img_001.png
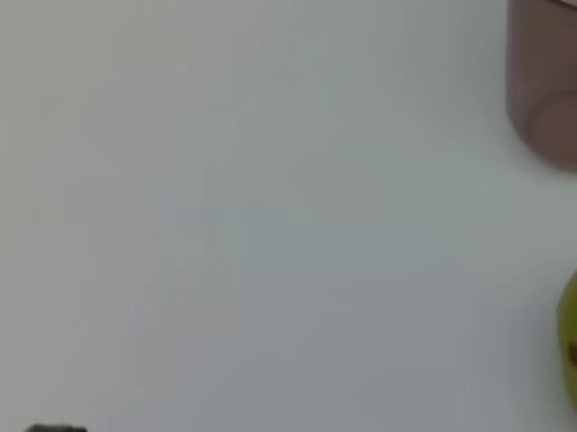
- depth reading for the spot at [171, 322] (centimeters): 35
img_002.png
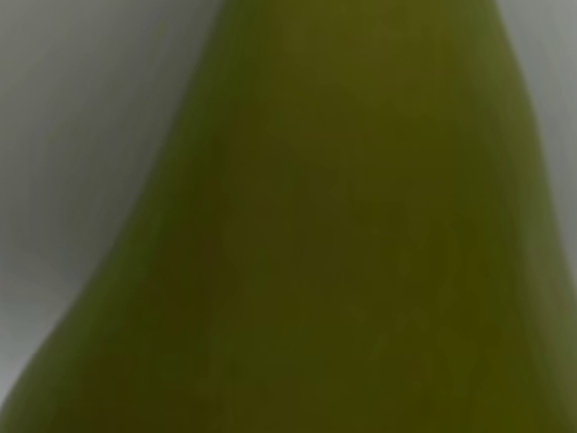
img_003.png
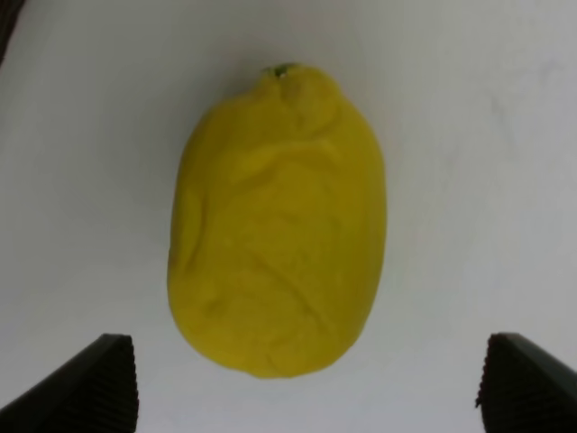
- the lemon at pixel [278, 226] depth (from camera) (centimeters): 13
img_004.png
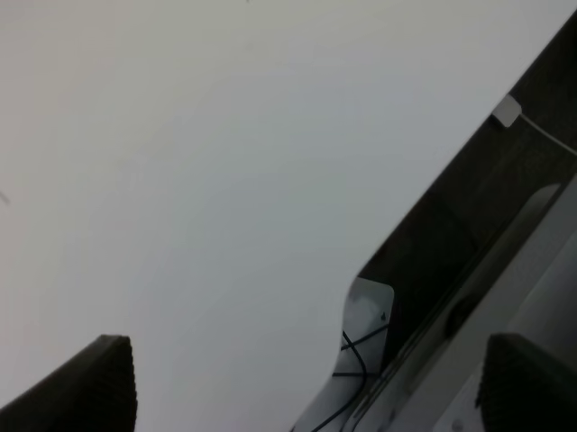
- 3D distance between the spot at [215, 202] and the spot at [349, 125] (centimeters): 10
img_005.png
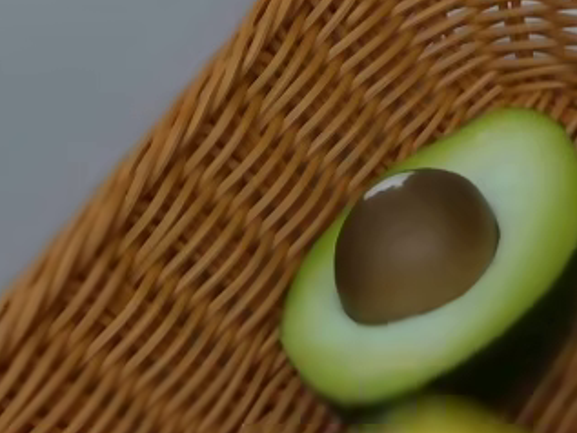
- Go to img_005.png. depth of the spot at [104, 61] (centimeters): 34
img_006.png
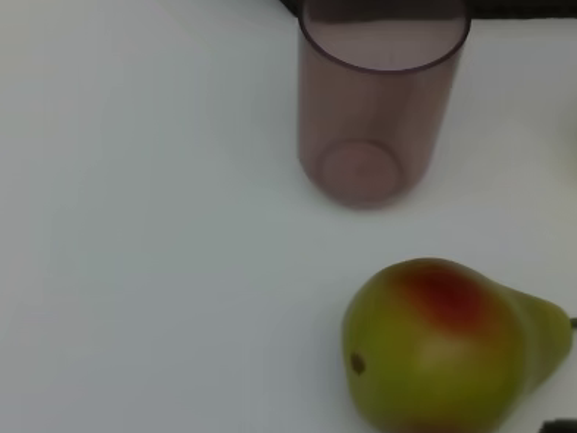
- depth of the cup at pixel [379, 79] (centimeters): 31
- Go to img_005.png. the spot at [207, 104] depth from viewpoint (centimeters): 33
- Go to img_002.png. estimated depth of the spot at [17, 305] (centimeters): 15
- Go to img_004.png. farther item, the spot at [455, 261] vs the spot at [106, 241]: spot at [455, 261]
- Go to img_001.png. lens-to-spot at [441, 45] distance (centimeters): 40
